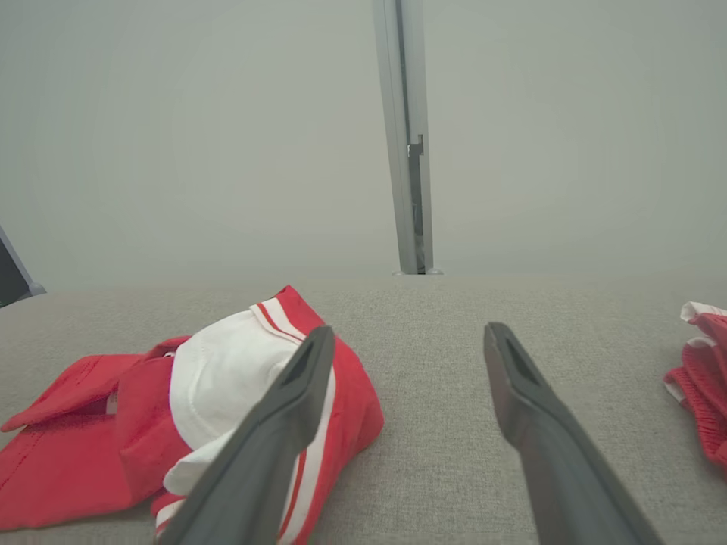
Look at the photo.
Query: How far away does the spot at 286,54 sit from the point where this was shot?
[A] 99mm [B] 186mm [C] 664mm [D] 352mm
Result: C
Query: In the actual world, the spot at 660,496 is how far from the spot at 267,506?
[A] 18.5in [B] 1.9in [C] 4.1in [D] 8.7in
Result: D
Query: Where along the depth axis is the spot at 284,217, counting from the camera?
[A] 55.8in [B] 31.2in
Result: B
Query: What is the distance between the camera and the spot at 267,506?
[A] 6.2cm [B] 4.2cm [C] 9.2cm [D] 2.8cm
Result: A
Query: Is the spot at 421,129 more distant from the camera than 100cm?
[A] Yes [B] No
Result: B
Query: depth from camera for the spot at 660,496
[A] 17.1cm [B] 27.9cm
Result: A
